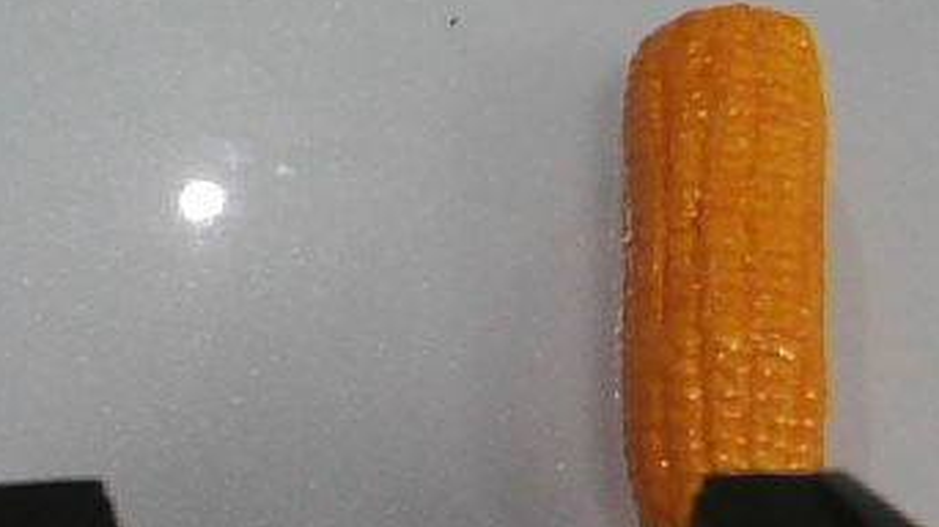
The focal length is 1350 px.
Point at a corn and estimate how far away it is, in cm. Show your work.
Location: (723, 111)
Endpoints: (624, 296), (822, 296)
Size in pixels = 822 - 624 = 198 px
Actual size: about 3.9 cm
Distance from the camera = focal length * actual size / size in pixels = 1350 * 3.9 / 198 = 26.6 cm
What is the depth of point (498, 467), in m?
0.299
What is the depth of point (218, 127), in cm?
34.9
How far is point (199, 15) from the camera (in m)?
0.368
